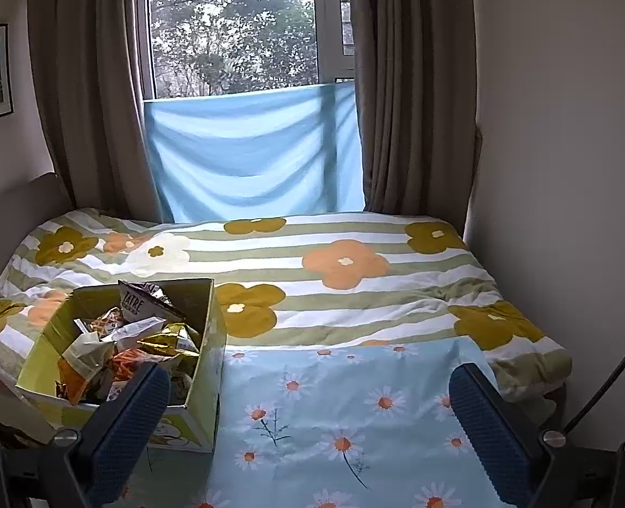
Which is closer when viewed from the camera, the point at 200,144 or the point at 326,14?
the point at 326,14

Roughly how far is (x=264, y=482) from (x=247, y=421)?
0.10 m

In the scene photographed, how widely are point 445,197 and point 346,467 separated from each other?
1.36 metres

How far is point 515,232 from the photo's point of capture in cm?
106.5

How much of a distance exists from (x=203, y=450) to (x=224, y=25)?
169.1 centimetres

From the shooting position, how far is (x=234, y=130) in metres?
1.53

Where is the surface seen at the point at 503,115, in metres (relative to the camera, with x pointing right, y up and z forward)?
(0.729, 0.540, 1.051)

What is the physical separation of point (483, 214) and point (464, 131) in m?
0.38

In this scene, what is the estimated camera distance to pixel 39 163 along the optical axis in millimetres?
1281

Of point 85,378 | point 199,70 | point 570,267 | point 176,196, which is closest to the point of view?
point 85,378

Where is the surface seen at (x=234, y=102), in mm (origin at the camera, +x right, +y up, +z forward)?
(-373, 737, 1468)

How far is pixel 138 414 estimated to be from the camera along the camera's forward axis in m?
0.09

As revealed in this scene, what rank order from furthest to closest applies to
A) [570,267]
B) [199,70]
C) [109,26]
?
[199,70], [109,26], [570,267]

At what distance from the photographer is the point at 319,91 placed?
4.779ft

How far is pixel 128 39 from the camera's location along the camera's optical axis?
1.12 metres

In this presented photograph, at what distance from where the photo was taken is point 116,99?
126.2 centimetres

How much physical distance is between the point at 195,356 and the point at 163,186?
1500 mm

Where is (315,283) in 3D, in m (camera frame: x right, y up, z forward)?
(0.010, -0.094, 1.049)

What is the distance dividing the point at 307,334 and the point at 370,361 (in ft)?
1.15

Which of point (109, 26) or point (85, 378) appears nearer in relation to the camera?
point (85, 378)

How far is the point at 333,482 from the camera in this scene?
347 millimetres

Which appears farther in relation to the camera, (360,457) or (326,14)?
(326,14)

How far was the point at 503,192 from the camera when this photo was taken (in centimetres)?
113.6
